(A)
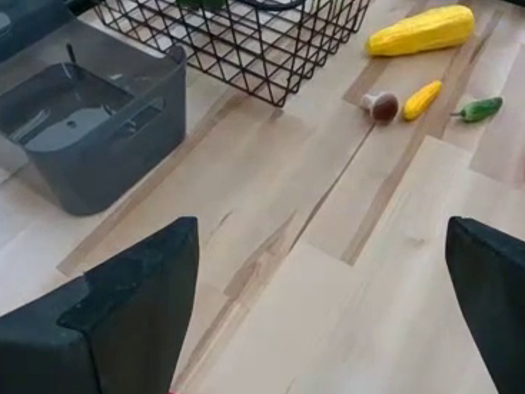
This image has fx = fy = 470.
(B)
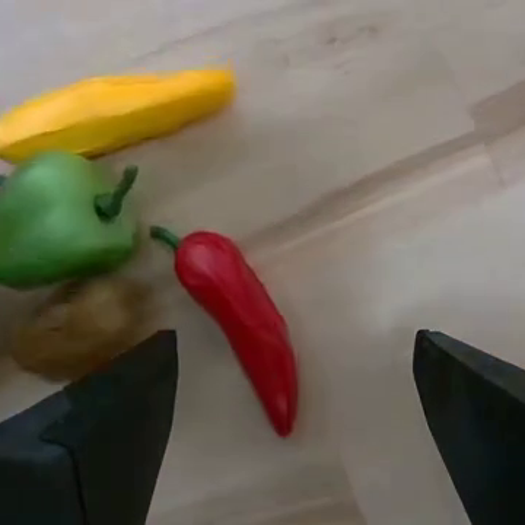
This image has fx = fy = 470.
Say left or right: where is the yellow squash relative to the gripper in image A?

right

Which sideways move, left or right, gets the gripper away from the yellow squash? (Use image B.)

right

